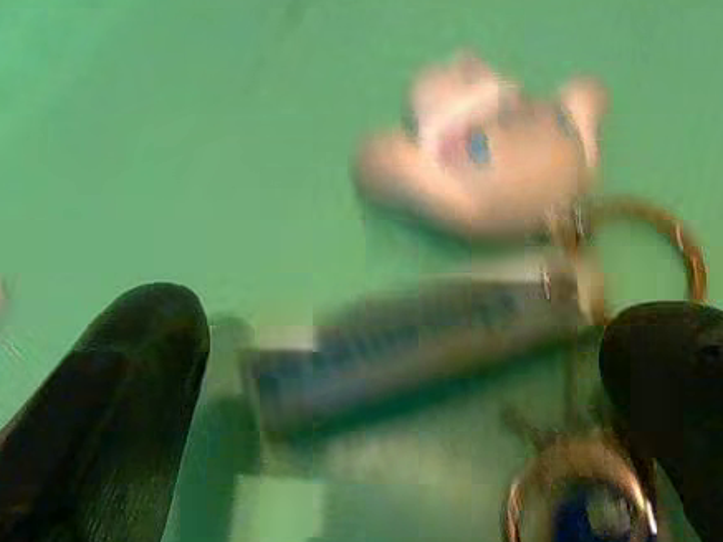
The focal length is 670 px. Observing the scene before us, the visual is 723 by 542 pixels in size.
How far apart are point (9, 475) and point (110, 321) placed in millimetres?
27

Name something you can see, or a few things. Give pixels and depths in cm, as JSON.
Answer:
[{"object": "pale figurine charm", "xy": [474, 149], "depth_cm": 10.3}, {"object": "bluish bar-shaped fob", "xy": [401, 342], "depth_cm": 10.5}, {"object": "round blue-centred charm", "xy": [579, 521], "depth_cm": 9.4}]

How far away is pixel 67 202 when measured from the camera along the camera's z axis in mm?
145

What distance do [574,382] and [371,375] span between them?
0.033m

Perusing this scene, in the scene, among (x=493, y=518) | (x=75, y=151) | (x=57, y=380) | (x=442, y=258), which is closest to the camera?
(x=57, y=380)

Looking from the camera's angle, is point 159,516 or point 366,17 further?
point 366,17

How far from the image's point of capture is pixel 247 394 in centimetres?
11.6

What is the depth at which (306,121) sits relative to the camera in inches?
5.72

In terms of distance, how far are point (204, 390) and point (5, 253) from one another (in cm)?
5.6

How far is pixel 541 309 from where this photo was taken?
0.342ft

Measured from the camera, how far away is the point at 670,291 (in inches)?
4.30

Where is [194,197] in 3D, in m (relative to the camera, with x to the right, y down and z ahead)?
(-0.035, -0.015, 0.139)

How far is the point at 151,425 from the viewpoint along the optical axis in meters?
0.078

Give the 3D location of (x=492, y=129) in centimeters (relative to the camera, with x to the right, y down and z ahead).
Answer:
(2.0, -2.2, 10.3)

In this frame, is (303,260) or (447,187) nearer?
(447,187)

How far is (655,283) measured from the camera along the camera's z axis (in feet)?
0.361

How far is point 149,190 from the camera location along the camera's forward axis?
14.3 cm

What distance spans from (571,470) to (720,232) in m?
0.050
